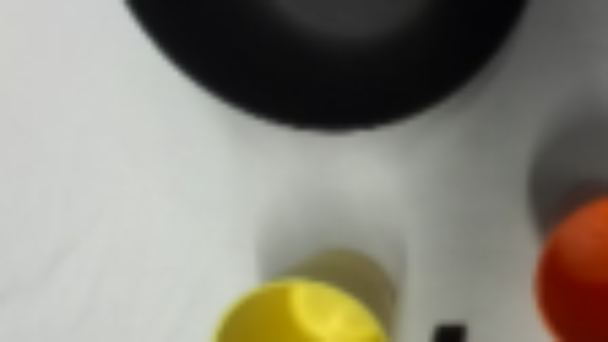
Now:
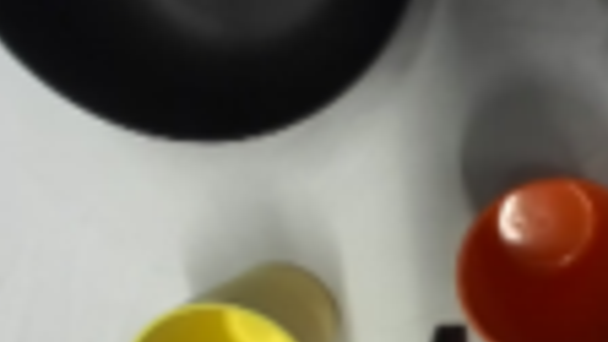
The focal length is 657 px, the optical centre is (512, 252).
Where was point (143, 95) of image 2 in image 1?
[253, 81]
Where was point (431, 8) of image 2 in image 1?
[518, 26]
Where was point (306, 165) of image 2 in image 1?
[384, 160]
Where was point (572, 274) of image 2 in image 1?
out of view
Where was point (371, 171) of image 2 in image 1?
[444, 171]
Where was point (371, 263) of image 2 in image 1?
[433, 258]
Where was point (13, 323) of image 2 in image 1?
[85, 284]
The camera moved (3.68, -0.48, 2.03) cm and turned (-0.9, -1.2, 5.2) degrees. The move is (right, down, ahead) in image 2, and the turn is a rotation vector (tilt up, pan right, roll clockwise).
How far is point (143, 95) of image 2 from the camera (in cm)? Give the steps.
In image 1: (253, 81)
Lens distortion: small
Without the rotation = (253, 81) rotated by (0.9, 1.2, -5.2) degrees = (253, 95)
Parallax in x = 253 - 143 = 110 px
Pixels from centre = 253 - 512 = -259 px
Depth = (focal length * move right - pixels from centre * move ahead) / parallax = (657 * 3.68 - (-259) * 2.03) / 110 = (2417.76 - (-525.77)) / 110 = 2943.53 / 110 = 26.8 cm
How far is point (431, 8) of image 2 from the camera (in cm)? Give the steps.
In image 1: (518, 26)
Lens distortion: small
Without the rotation = (518, 26) rotated by (0.9, 1.2, -5.2) degrees = (511, 14)
Parallax in x = 511 - 431 = 80 px
Pixels from centre = 511 - 512 = -1 px
Depth = (focal length * move right - pixels from centre * move ahead) / parallax = (657 * 3.68 - (-1) * 2.03) / 80 = (2417.76 - (-2.03)) / 80 = 2419.79 / 80 = 30.2 cm
